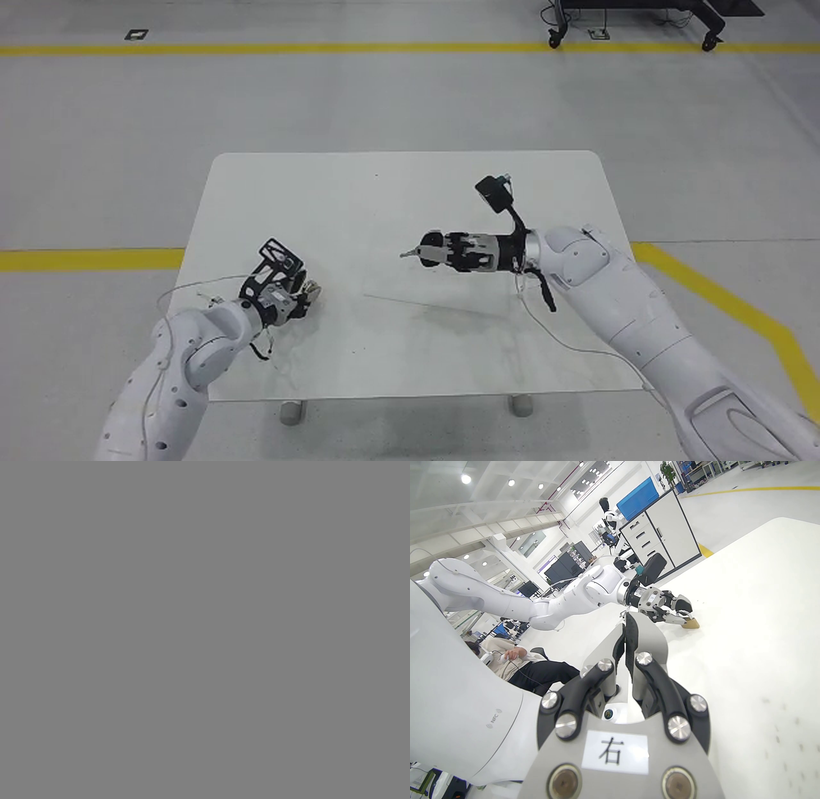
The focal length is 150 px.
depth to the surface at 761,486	7.3 ft.
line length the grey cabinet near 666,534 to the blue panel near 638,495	1.8 ft.
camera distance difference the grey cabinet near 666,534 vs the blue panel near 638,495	0.8 ft.
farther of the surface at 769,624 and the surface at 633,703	The surface at 633,703.
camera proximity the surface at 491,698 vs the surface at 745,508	The surface at 491,698.
